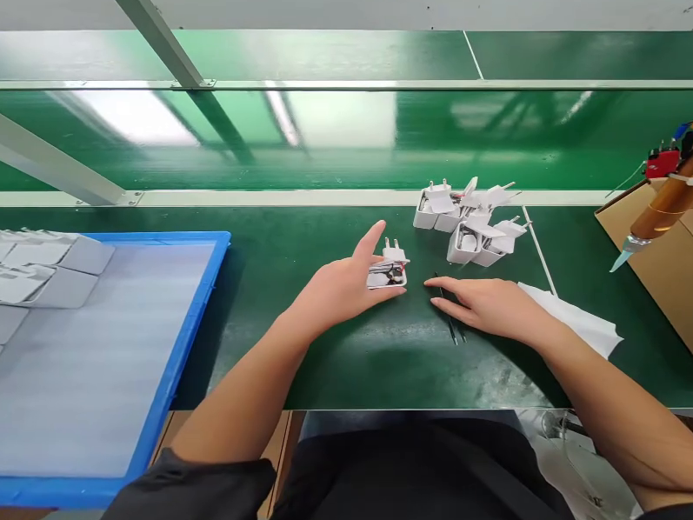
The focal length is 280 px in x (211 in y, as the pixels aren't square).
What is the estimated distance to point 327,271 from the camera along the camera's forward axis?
290 mm

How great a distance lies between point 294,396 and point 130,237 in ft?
1.169

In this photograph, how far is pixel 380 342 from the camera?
0.349 meters

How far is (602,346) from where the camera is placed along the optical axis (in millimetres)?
306

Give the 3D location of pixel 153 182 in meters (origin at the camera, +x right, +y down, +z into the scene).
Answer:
(-0.334, -0.183, 0.531)

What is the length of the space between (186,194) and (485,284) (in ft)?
1.618

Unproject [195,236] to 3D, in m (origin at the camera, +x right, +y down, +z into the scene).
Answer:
(-0.205, -0.045, 0.419)

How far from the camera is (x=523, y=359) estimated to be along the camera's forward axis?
1.042 ft

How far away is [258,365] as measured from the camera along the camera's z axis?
0.891 ft

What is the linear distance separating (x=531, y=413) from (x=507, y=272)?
2.594ft

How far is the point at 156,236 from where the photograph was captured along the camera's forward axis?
429mm

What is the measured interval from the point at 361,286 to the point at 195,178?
44.2cm

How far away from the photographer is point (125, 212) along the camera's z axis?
0.509m

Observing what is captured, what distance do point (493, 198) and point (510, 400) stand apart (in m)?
0.312

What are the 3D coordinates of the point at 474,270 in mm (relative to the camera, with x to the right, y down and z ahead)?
(191, 21, 402)

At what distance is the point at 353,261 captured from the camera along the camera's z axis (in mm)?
282

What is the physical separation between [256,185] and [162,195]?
0.498 feet

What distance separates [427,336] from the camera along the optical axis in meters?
0.344
